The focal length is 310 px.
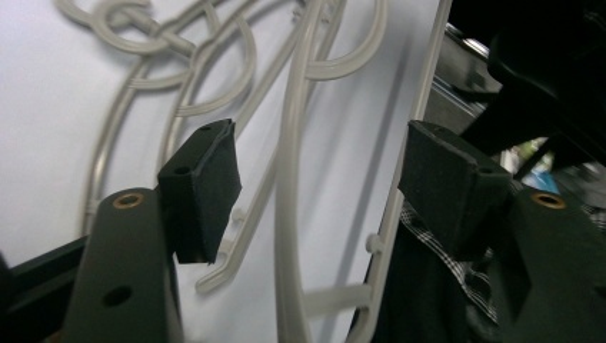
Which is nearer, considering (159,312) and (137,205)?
(159,312)

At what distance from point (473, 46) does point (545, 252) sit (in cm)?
186.4

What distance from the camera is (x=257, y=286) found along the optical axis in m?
0.24

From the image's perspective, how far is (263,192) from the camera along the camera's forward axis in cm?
26.6

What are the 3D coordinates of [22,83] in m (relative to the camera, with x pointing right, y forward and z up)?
(-0.204, 0.223, 0.064)

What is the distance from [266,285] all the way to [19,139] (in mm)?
203

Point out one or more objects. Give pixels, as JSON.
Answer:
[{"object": "plaid sleeve", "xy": [472, 275]}, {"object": "curved hanger bar", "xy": [289, 186]}]

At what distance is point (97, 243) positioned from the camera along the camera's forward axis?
6.5cm

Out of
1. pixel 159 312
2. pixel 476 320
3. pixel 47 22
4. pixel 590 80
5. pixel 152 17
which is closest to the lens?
pixel 159 312

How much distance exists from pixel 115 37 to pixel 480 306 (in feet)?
1.37

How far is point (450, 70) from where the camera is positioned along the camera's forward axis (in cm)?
149.8

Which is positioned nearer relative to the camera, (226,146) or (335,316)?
(226,146)

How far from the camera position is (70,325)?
4.9 cm

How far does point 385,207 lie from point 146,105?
0.24m

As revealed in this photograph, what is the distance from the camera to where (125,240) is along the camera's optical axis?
2.58 inches

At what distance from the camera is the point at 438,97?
136.6cm

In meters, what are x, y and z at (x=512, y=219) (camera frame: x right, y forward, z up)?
(0.051, 0.075, -0.012)

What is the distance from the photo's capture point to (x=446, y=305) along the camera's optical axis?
1.052 ft
